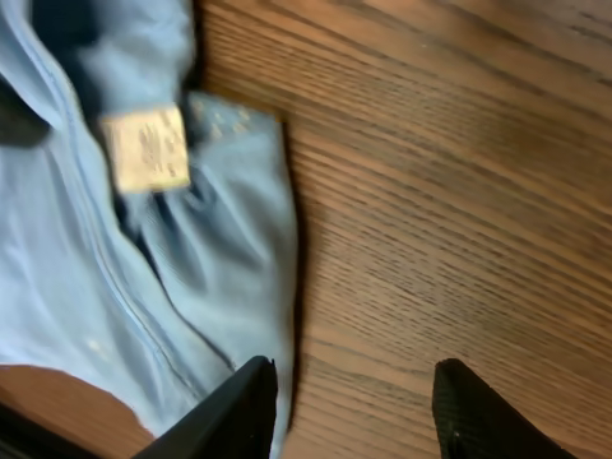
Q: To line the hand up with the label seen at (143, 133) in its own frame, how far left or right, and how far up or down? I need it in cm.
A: Left by 8.1 centimetres / up by 3.9 centimetres.
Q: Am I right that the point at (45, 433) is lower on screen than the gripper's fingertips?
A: Yes.
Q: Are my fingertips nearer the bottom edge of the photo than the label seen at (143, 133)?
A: Yes.
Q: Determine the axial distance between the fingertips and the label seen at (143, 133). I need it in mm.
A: About 86 millimetres.
